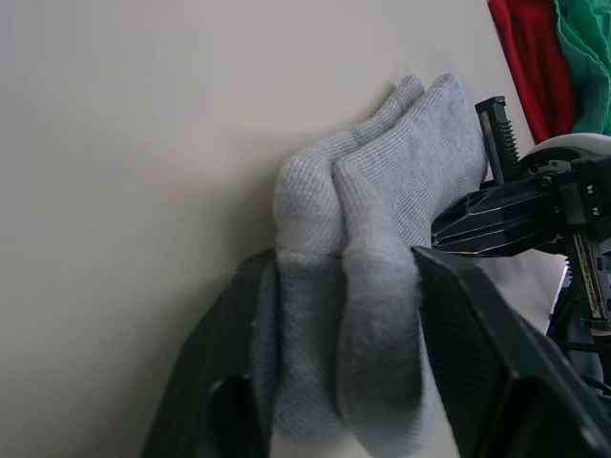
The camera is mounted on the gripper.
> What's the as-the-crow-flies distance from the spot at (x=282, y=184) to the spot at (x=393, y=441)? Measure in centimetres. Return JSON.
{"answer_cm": 6.3}
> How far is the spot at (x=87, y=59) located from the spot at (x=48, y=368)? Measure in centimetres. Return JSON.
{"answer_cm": 6.1}
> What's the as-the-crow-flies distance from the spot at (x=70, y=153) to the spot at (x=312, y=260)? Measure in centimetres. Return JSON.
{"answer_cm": 5.3}
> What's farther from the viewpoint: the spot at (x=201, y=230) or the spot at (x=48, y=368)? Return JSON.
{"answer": "spot at (x=201, y=230)"}
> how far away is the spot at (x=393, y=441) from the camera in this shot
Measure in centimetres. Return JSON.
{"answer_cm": 8.3}
